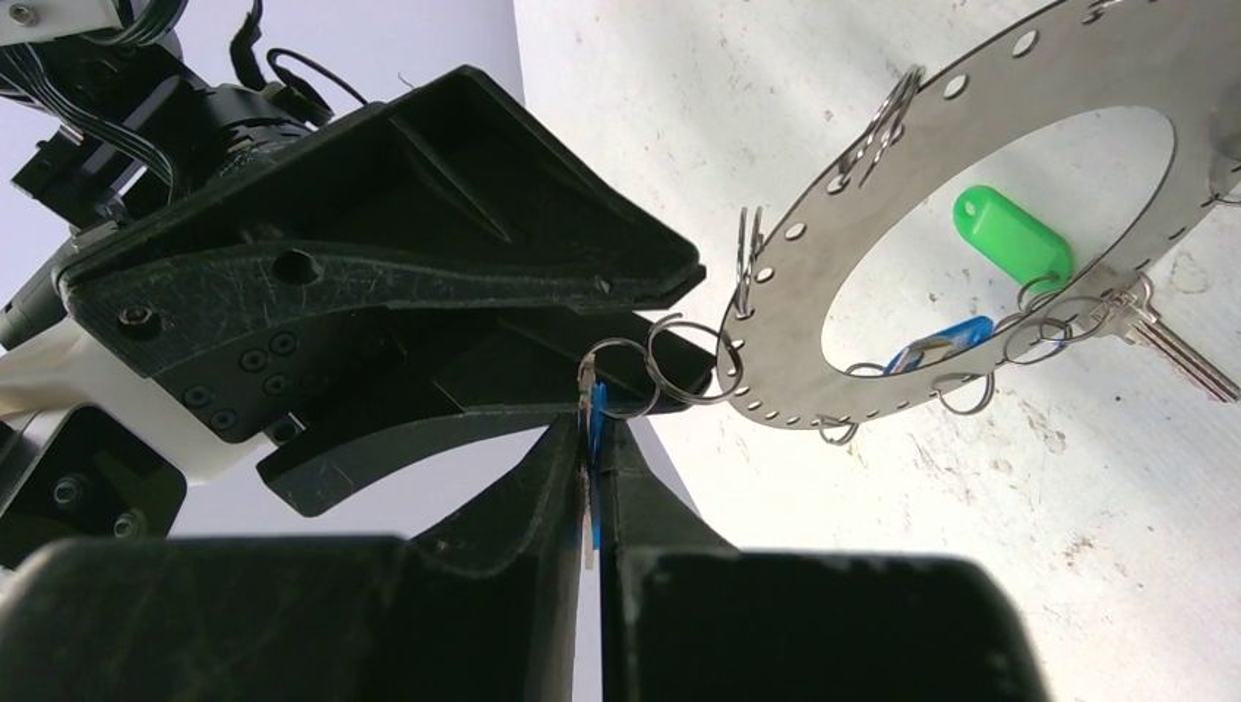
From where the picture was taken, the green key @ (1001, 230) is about 8.5 inches away.
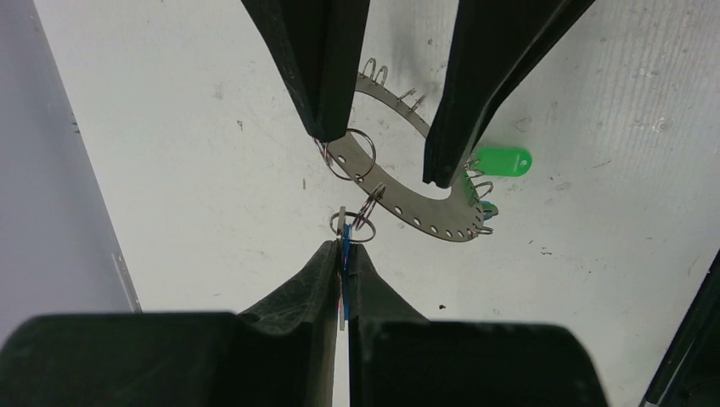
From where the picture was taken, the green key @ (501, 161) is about 11.5 inches away.
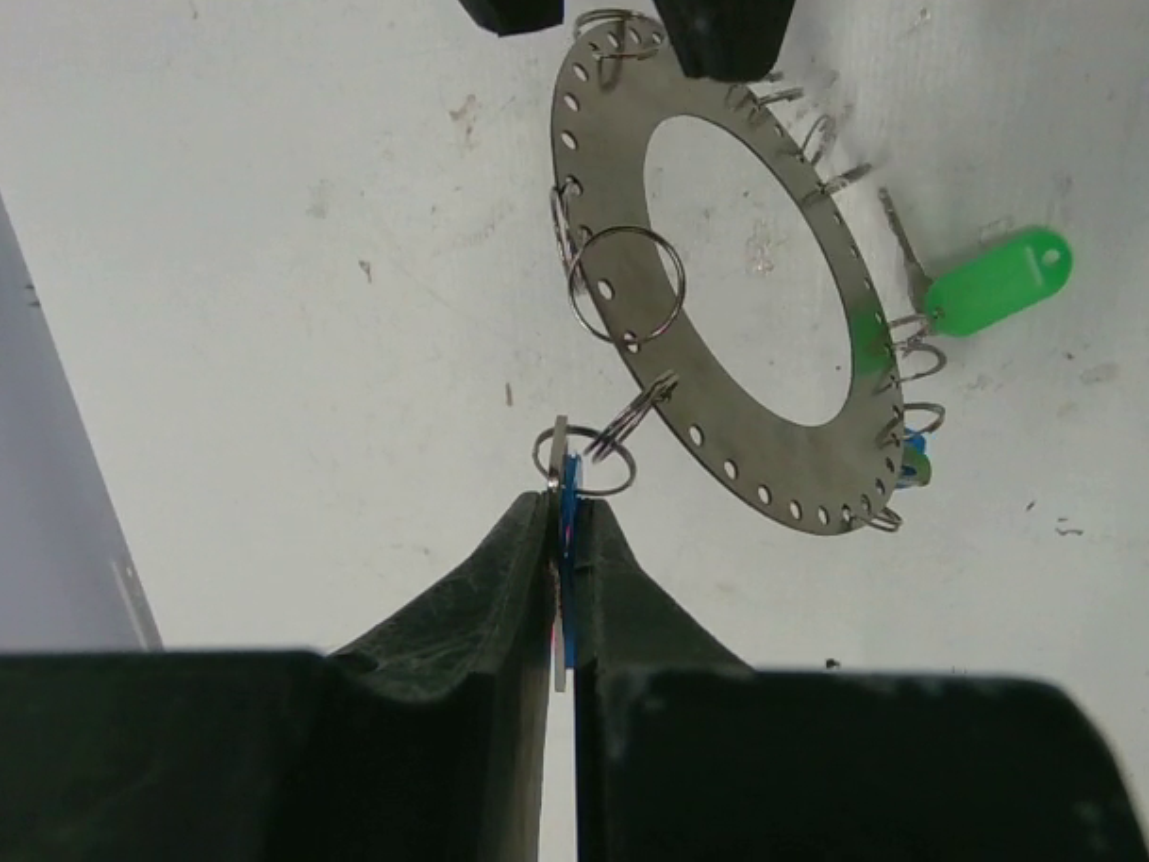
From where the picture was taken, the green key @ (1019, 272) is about 9.6 inches away.
